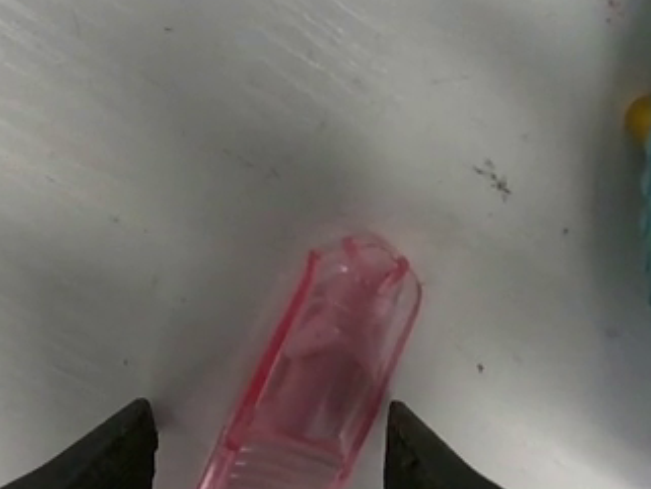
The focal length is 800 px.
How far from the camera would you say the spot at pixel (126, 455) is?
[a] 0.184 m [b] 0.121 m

b

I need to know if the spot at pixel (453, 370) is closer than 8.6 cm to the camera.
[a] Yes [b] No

b

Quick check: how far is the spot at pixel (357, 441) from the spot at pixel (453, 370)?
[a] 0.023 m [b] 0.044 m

a

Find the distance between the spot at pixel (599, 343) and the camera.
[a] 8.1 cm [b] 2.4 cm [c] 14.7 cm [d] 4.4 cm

c

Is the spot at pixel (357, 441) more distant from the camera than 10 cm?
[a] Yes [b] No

a

